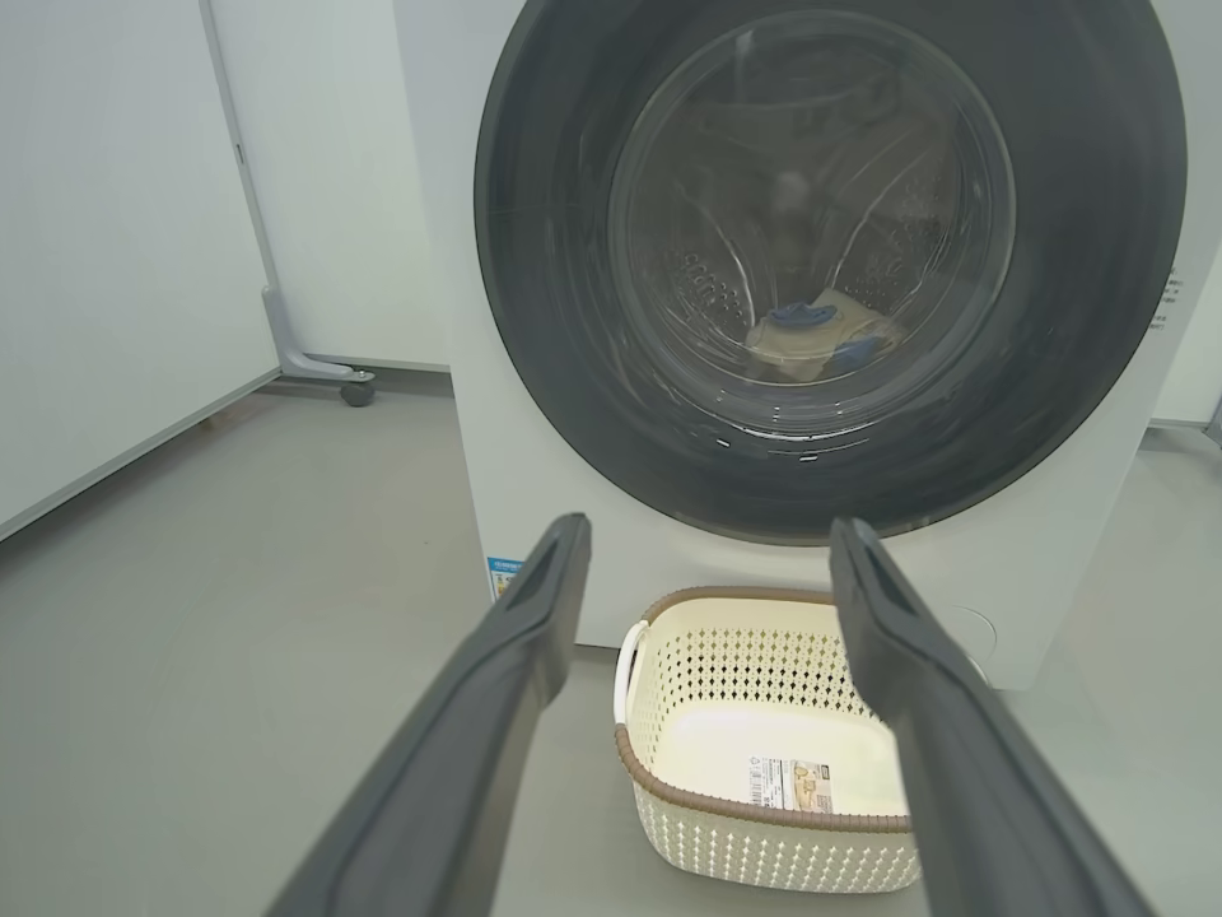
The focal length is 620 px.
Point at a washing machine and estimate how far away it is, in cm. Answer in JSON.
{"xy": [829, 220], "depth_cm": 49.9}
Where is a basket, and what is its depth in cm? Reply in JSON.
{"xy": [750, 727], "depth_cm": 63.0}
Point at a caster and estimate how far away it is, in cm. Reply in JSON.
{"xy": [359, 390], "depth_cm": 124.4}
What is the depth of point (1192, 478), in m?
1.117
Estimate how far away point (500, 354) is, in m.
0.528
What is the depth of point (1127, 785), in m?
0.586
